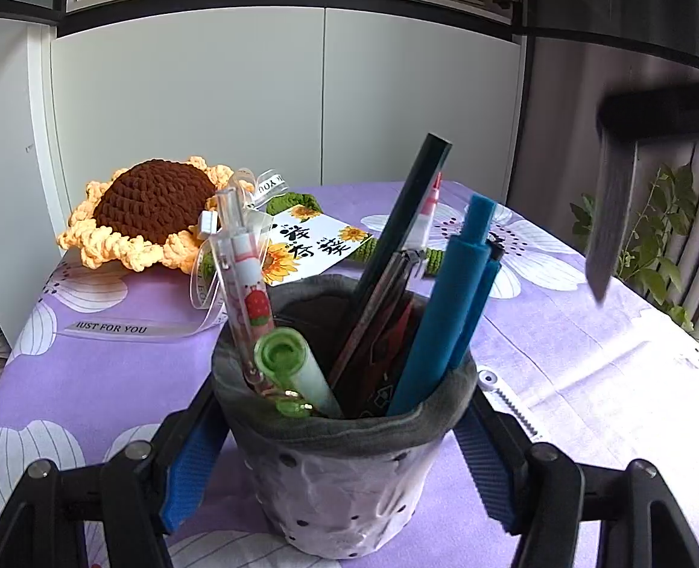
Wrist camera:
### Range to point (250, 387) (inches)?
3.4 inches or so.

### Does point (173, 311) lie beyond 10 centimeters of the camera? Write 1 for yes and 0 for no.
1

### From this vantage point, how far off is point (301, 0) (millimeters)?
I'd estimate 541 millimeters.

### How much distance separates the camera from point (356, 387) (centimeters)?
10.1 centimeters.

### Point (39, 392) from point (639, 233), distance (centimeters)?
Around 92.3 centimeters.

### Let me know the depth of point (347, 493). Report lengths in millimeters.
84 millimeters from the camera.

